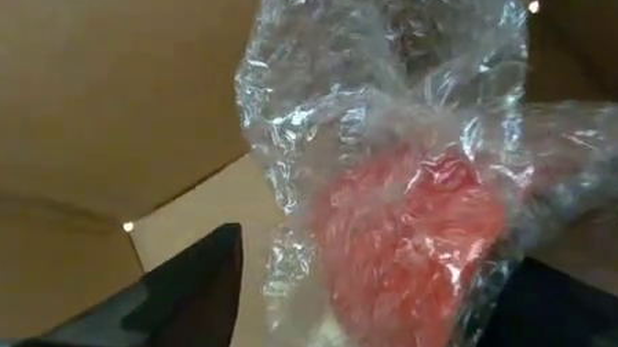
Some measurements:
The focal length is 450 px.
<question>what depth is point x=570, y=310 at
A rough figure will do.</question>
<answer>66 mm</answer>
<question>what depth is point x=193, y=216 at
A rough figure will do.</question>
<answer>253 mm</answer>
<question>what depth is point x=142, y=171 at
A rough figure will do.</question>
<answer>226 mm</answer>
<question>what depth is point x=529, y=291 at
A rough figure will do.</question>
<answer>73 mm</answer>
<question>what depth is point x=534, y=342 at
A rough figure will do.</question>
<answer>70 mm</answer>
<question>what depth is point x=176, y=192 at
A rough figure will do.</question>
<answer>257 mm</answer>
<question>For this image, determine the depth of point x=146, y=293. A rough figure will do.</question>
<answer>68 mm</answer>
